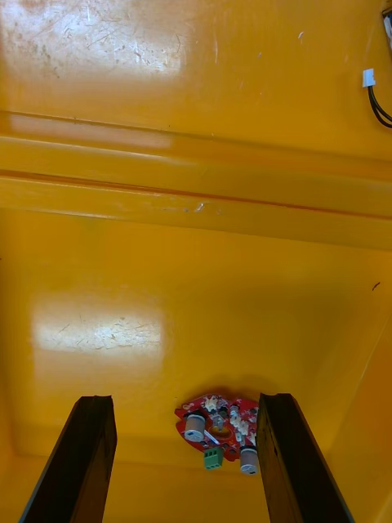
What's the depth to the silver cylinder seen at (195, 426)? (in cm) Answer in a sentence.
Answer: From where the picture was taken, the silver cylinder seen at (195, 426) is about 26.2 centimeters away.
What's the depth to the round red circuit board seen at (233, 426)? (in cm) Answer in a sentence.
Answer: From where the picture was taken, the round red circuit board seen at (233, 426) is about 26.7 centimeters away.
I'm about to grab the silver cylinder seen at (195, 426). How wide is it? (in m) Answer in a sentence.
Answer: Side to side, the width of the silver cylinder seen at (195, 426) is about 0.016 meters.
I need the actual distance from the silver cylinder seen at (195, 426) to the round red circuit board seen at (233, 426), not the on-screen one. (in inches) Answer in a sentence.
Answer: The Euclidean distance from the silver cylinder seen at (195, 426) to the round red circuit board seen at (233, 426) measures 1.3 inches.
